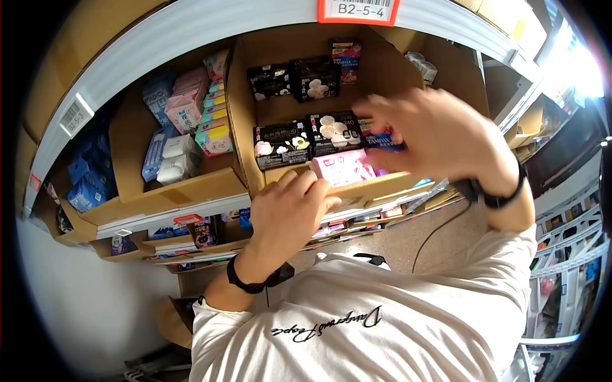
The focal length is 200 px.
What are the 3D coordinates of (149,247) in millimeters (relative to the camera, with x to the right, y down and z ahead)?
(-751, 264, 616)

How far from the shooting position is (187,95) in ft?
1.168

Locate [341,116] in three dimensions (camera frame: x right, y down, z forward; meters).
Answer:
(0.052, -0.149, 0.386)

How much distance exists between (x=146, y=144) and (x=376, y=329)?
61.9 cm

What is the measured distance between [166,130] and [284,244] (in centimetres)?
44.0

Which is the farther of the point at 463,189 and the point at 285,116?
the point at 285,116

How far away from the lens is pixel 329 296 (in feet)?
0.913

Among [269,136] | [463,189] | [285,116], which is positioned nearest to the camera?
[463,189]

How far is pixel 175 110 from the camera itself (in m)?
0.347

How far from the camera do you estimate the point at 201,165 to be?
0.394 m

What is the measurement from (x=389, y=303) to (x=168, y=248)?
2.840 ft

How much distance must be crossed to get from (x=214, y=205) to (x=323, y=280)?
0.897ft

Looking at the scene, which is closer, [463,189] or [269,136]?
[463,189]

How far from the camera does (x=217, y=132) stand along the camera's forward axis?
0.350 metres

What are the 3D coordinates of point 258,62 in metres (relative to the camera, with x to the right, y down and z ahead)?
(-0.147, -0.321, 0.409)

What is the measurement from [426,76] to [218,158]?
69.3 cm

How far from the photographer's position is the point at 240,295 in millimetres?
303

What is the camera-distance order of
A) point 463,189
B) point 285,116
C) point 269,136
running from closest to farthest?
point 463,189, point 269,136, point 285,116

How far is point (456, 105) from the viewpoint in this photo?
13.6 cm

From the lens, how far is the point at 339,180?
0.338m

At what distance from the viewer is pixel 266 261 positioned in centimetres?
24.1

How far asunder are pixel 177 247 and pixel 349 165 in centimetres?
76.6
